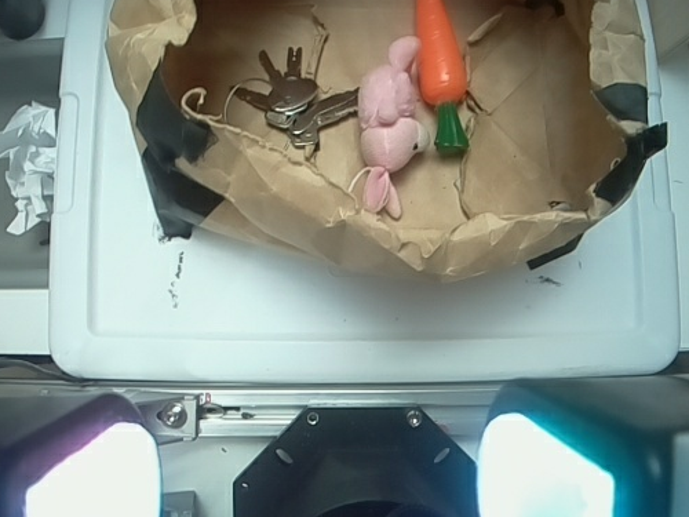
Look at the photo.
- estimated depth of the orange carrot at x=437, y=40: 0.29 m
- range to the pink plush bunny at x=389, y=117: 0.27 m
- the crumpled paper at x=28, y=166 to the silver keys at x=290, y=95 straight line: 0.20 m
- viewer distance to the brown paper bag at x=434, y=248: 0.18 m
- measured depth of the crumpled paper at x=28, y=166: 0.31 m
- estimated depth of the silver keys at x=290, y=95: 0.29 m
- far object pixel x=405, y=265 vs pixel x=659, y=204: Pixel x=659, y=204
